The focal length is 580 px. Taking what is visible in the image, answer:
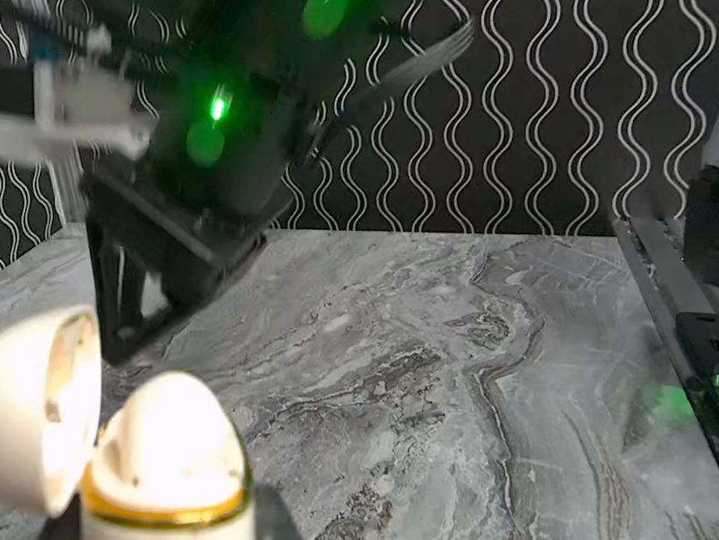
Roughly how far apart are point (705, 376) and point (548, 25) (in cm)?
34.7

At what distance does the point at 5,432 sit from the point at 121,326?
21.8cm

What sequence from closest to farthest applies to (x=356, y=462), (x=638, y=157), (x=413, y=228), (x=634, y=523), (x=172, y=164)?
(x=172, y=164), (x=634, y=523), (x=356, y=462), (x=638, y=157), (x=413, y=228)

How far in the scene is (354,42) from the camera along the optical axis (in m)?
0.204

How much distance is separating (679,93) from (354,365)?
0.425 meters

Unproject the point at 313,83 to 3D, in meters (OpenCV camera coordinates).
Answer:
(-0.016, -0.061, 0.205)

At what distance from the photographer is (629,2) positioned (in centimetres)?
64.8

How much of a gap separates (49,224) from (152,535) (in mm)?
902

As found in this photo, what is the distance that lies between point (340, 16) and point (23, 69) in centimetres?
14.9

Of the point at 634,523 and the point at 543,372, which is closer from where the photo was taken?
the point at 634,523

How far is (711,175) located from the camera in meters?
0.401

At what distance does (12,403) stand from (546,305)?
56.6 centimetres

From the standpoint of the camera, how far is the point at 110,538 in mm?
65

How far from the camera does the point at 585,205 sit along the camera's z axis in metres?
0.750

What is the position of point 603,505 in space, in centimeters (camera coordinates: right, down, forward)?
(12.6, 12.0, 40.7)

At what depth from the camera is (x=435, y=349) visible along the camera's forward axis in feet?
1.766

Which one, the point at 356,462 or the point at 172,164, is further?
the point at 356,462

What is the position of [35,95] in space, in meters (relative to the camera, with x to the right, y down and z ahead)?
(-0.142, -0.072, 0.226)

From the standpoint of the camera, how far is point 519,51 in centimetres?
68.2

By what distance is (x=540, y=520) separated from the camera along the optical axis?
39.4cm

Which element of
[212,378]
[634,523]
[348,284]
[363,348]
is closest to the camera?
[634,523]

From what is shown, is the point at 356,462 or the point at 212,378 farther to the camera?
the point at 212,378

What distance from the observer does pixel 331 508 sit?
392mm
